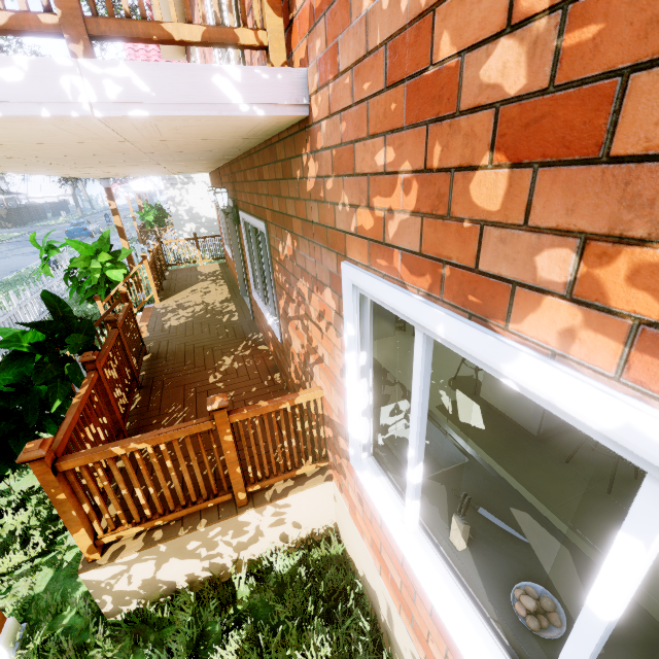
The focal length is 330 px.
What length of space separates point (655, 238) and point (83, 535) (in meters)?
3.34

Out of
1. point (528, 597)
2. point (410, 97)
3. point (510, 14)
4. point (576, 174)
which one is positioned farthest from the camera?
point (528, 597)

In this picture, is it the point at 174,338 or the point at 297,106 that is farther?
the point at 174,338

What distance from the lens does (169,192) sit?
1695 cm

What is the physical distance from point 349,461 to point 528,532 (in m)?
1.14

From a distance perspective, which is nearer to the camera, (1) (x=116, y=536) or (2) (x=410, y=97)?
(2) (x=410, y=97)

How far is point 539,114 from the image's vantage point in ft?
2.16

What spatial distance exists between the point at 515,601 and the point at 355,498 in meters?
1.24

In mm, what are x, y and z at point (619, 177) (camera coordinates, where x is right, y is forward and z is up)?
(489, 556, 256)

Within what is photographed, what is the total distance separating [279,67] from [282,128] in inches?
20.7

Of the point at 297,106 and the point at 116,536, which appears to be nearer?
the point at 297,106

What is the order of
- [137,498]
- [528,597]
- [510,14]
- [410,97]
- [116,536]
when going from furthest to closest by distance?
[137,498]
[116,536]
[528,597]
[410,97]
[510,14]

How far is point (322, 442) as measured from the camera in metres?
2.92

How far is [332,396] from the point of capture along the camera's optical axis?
2.47 meters

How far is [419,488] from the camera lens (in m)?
1.57

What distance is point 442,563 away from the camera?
156 cm

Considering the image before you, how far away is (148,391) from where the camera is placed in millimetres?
4465

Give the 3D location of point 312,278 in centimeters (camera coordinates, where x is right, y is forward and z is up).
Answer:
(-12, 232, 36)

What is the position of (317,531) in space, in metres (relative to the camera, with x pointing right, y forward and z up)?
(-0.12, 3.22, -1.98)

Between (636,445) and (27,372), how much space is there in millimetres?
4950

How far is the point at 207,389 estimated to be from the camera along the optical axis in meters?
4.43

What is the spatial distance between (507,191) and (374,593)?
290 centimetres

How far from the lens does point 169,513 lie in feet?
8.48
